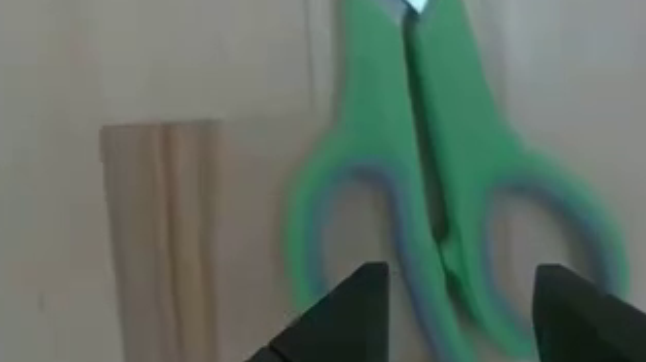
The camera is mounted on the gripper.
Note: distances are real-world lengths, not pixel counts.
> I want to know how far pixel (356, 25) is from pixel (147, 179). Answer in a sentence.
The distance from pixel (356, 25) to pixel (147, 179) is 55 mm.
> Pixel (503, 79) from the scissors at pixel (461, 120), distance? Answer in a sentence.
distance from pixel (503, 79) to the scissors at pixel (461, 120) is roughly 15 mm
> How far off is pixel (223, 27) from whoever took this picture? Answer in a sentence.
Measured from the camera, pixel (223, 27) is 143 mm away.
> depth of pixel (503, 79)
Answer in a sentence.
The distance between the lens and pixel (503, 79) is 150 mm.
> How far does the camera sit from pixel (147, 179)? Answer in a sentence.
In this image, the depth of pixel (147, 179) is roughly 145 mm.
> Give me the direct distance from pixel (190, 157) to pixel (19, 321). Answer in a sentence.
Taking depth into account, pixel (190, 157) and pixel (19, 321) are 48 mm apart.
> Estimate the real-world distance between pixel (206, 198) and pixel (223, 27). Answer in a sentence.
In the real scene, pixel (206, 198) and pixel (223, 27) are separated by 36 mm, point to point.
